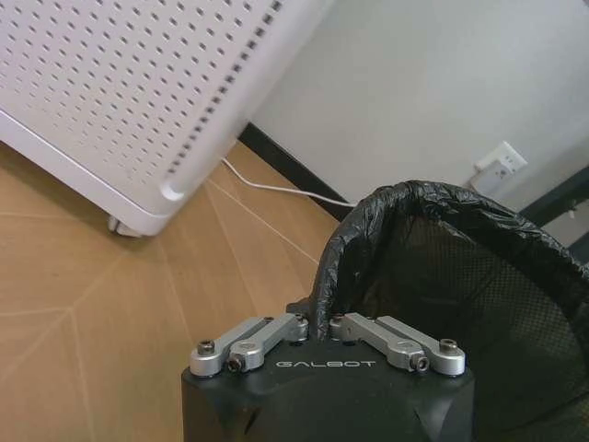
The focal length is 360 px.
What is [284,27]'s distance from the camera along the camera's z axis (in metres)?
0.34

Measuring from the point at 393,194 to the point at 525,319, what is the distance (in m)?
0.14

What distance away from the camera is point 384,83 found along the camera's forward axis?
2.708ft

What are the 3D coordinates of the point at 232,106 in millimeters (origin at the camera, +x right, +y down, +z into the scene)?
(-70, -132, 398)

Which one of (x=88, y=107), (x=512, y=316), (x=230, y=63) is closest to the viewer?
(x=512, y=316)

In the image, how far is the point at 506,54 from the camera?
29.57 inches

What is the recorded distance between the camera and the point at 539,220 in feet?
2.57

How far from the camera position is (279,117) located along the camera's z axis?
36.08 inches

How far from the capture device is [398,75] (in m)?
0.81

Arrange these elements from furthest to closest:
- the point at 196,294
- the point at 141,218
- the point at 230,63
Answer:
the point at 196,294, the point at 141,218, the point at 230,63

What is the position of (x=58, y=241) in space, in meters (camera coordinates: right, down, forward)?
(-0.319, 0.020, 0.484)

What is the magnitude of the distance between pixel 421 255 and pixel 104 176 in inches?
15.68

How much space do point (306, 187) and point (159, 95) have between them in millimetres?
623

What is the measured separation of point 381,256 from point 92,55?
0.36m

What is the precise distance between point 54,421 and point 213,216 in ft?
1.38

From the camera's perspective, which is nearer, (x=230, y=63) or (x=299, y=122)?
(x=230, y=63)

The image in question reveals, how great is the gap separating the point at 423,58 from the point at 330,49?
0.669 ft

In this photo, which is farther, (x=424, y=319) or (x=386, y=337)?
(x=424, y=319)

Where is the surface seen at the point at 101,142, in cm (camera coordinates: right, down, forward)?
(-23.3, -10.2, 43.3)

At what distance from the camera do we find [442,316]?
0.27 m

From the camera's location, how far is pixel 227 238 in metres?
0.70

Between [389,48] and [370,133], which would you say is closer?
[389,48]

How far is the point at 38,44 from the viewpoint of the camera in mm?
383
